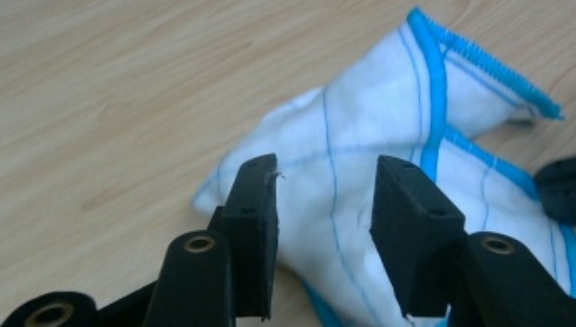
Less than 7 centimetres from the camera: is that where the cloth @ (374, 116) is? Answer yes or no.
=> No.
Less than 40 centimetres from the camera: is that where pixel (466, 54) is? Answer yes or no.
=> Yes.
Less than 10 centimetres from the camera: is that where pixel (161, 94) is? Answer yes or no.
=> No.
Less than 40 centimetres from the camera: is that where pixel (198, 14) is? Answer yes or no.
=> Yes.
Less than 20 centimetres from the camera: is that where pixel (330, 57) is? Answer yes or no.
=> No.
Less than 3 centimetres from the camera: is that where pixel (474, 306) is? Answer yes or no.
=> No.
